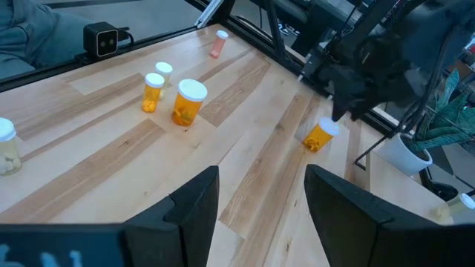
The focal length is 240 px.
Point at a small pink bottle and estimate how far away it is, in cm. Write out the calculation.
Position in the image: (221, 34)
Edge pixels: (212, 56), (223, 31)
Apparent size = sqrt((223 - 212)^2 + (56 - 31)^2) = 27 px
Actual size: about 6.5 cm
Depth = focal length * actual size / apparent size = 240 * 6.5 / 27 = 57.8 cm
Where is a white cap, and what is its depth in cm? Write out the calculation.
Position in the image: (191, 89)
Edge pixels: (179, 83), (205, 97)
Apparent size = sqrt((205 - 179)^2 + (97 - 83)^2) = 30 px
Actual size: about 4.5 cm
Depth = focal length * actual size / apparent size = 240 * 4.5 / 30 = 36.0 cm
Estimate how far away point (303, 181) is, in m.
0.437
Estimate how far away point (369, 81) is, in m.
0.387
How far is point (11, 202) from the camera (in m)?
0.232
